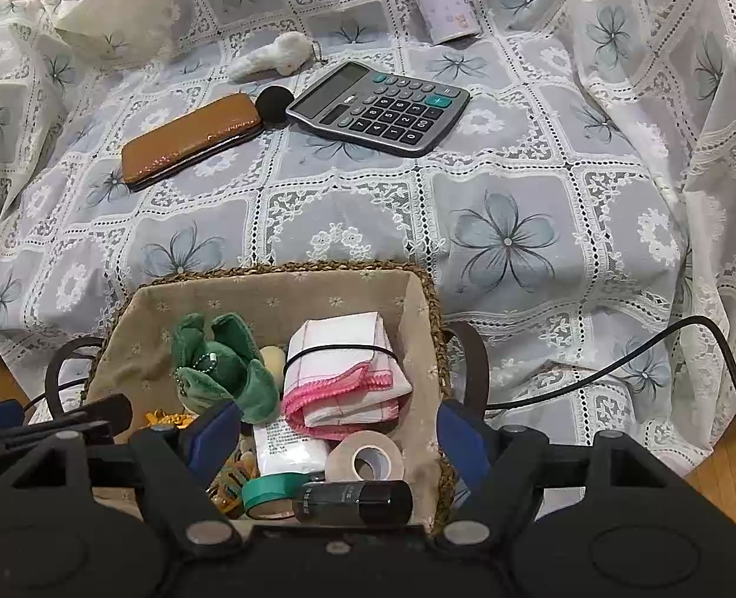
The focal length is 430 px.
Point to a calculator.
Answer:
(380, 107)

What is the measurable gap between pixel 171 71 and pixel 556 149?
55.5 cm

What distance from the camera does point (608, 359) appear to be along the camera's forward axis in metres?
0.287

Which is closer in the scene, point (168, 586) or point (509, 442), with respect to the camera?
point (168, 586)

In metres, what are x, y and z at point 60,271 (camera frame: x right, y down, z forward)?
(-0.291, -0.026, 0.342)

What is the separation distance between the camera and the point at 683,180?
292 mm

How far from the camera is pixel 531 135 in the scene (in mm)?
332

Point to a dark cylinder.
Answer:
(356, 504)

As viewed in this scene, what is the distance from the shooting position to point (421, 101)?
379mm

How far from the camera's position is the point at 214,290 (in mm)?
313

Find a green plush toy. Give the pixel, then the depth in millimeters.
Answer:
[218, 363], 283 millimeters

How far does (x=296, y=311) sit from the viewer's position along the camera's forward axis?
1.054 feet

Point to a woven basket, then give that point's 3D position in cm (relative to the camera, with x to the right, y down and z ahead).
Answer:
[283, 269], at (-6.0, -2.1, 30.7)

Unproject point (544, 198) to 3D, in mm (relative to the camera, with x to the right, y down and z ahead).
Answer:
(130, -73, 298)

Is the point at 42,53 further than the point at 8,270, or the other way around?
the point at 42,53

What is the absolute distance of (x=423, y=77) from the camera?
0.431 metres

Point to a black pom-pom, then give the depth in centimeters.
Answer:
(274, 104), 39.0 centimeters

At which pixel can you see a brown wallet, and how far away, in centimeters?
(191,139), 39.1 centimeters

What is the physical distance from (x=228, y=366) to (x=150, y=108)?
16.42 inches

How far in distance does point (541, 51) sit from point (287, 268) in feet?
1.258

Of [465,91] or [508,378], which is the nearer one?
[508,378]

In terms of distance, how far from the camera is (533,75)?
39.6cm

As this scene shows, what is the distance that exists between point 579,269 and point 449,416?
0.203 metres
